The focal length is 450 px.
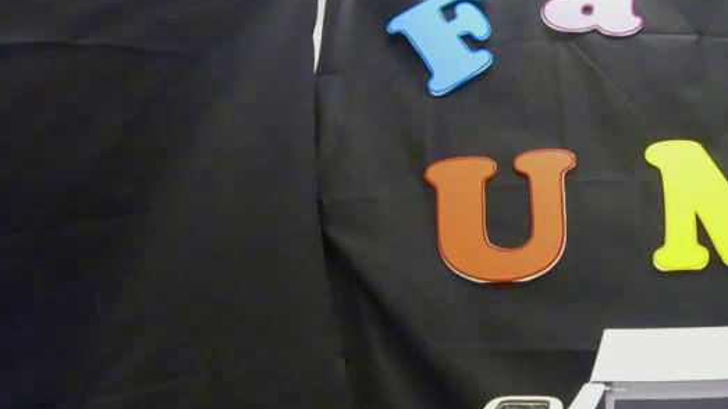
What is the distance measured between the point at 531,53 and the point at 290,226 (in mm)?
642

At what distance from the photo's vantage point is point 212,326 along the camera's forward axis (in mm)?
782

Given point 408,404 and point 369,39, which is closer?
point 408,404

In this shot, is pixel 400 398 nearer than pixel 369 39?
Yes

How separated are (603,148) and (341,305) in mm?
654

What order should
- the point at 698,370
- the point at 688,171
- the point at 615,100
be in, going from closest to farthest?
1. the point at 698,370
2. the point at 688,171
3. the point at 615,100

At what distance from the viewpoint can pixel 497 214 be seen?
2.762ft

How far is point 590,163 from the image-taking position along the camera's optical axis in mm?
775

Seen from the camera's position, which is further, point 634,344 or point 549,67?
point 549,67

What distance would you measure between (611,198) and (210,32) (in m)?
0.94

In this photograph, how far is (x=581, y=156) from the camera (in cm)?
78.6

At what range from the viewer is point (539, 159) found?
2.697 feet

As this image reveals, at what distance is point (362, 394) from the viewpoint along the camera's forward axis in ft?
2.96

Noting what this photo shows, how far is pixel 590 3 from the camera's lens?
0.82 metres

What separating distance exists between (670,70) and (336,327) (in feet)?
3.05

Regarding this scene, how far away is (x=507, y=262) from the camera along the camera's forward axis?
0.81 meters

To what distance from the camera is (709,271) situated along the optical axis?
0.63m

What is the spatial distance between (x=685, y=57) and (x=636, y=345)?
689 mm

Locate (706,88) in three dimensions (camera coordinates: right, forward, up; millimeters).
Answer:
(643, 681, 316)

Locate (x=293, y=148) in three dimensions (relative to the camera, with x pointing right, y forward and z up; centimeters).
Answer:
(-15.8, 95.7, 14.0)

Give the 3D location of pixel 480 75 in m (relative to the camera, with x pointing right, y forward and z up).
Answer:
(0.228, 0.911, 0.323)

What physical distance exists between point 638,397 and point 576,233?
0.44 metres

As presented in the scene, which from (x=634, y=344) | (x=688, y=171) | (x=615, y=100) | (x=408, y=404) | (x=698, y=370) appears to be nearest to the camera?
(x=698, y=370)
